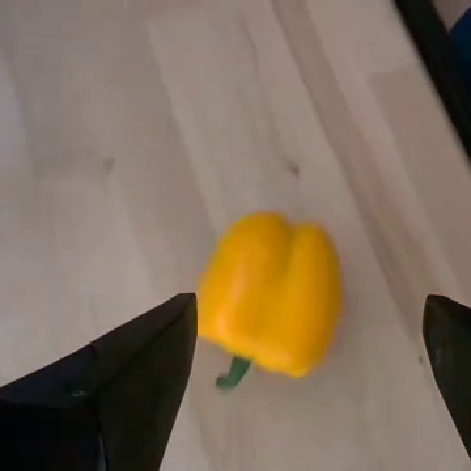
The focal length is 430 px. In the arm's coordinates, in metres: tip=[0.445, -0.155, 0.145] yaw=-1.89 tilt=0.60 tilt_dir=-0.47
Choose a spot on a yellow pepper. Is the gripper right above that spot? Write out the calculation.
Yellow pepper: pixel (271, 295)
Where the gripper would land: (279, 328)
Gap right in the image ≈ -0.003 m
Gap up in the image ≈ 0.016 m
Image right, in the arm's axes = (cos(yaw), sin(yaw)) = (cos(-1.89), sin(-1.89)) = (-0.314, -0.949)
Image up, in the arm's axes = (-sin(yaw), cos(yaw)) = (0.949, -0.314)
Move = gap right × image right + gap up × image up = -0.003 × (-0.314, -0.949) + 0.016 × (0.949, -0.314) = (0.016, -0.002) m
New position = tip + move = (0.445, -0.155) + (0.016, -0.002) = (0.461, -0.157) m
Distance to move = √(0.016² + (-0.002)²) = 0.016 m
Lined up (within 0.02 m)? 0.016 < 0.02, so yes
